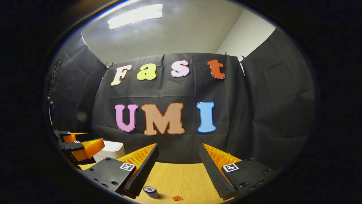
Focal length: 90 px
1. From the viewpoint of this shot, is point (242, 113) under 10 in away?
No
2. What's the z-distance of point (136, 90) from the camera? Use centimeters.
The camera is 86 cm from point (136, 90).
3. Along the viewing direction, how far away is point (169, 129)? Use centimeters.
About 75 cm.
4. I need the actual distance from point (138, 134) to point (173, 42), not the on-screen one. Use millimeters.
About 2315 mm.
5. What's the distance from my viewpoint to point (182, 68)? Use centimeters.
87 cm.
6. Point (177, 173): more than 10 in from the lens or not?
Yes
